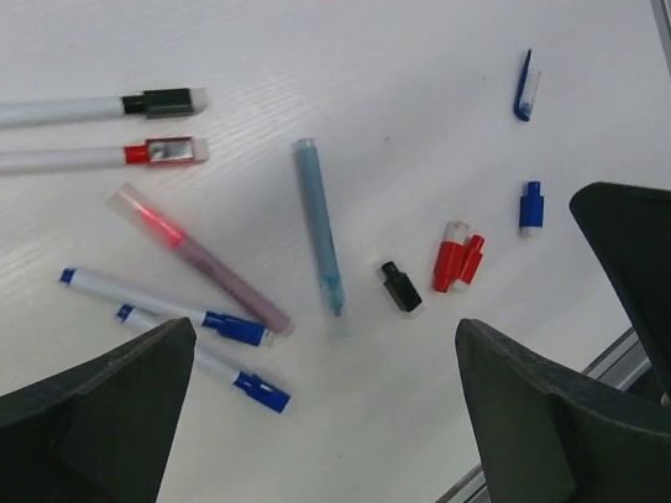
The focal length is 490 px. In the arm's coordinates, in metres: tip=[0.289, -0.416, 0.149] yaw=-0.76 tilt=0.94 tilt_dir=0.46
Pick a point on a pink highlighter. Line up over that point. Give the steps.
Pink highlighter: at (130, 203)
Spot straight below the gripper: (234, 299)
Gap right in the picture: about -0.052 m
Gap up in the picture: about 0.051 m
Picture right, in the arm's axes = (cos(yaw), sin(yaw)) = (cos(-0.76), sin(-0.76)) = (0.725, -0.689)
Picture up, in the arm's axes = (-sin(yaw), cos(yaw)) = (0.689, 0.725)
Move = gap right * picture right + gap up * picture up = -0.052 * (0.725, -0.689) + 0.051 * (0.689, 0.725) = (-0.003, 0.073) m
Goal = tip + move = (0.289, -0.416) + (-0.003, 0.073) = (0.286, -0.343) m
Length of the move = sqrt((-0.003)^2 + 0.073^2) = 0.073 m
Lined up before moving (within 0.02 m)? 0.073 >= 0.02, so no
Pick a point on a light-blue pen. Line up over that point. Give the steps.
Light-blue pen: at (308, 163)
Spot straight below the gripper: (234, 299)
Gap right in the picture: about 0.042 m
Gap up in the picture: about 0.076 m
Picture right, in the arm's axes = (cos(yaw), sin(yaw)) = (cos(-0.76), sin(-0.76)) = (0.725, -0.689)
Picture up, in the arm's axes = (-sin(yaw), cos(yaw)) = (0.689, 0.725)
Move = gap right * picture right + gap up * picture up = 0.042 * (0.725, -0.689) + 0.076 * (0.689, 0.725) = (0.083, 0.026) m
Goal = tip + move = (0.289, -0.416) + (0.083, 0.026) = (0.372, -0.390) m
Length of the move = sqrt(0.083^2 + 0.026^2) = 0.087 m
Lined up before moving (within 0.02 m)? 0.087 >= 0.02, so no
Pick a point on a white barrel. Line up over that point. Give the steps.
White barrel: at (99, 108)
Spot straight below the gripper: (234, 299)
Gap right in the picture: about -0.065 m
Gap up in the picture: about 0.095 m
Picture right, in the arm's axes = (cos(yaw), sin(yaw)) = (cos(-0.76), sin(-0.76)) = (0.725, -0.689)
Picture up, in the arm's axes = (-sin(yaw), cos(yaw)) = (0.689, 0.725)
Move = gap right * picture right + gap up * picture up = -0.065 * (0.725, -0.689) + 0.095 * (0.689, 0.725) = (0.018, 0.114) m
Goal = tip + move = (0.289, -0.416) + (0.018, 0.114) = (0.307, -0.302) m
Length of the move = sqrt(0.018^2 + 0.114^2) = 0.115 m
Lined up before moving (within 0.02 m)? 0.115 >= 0.02, so no
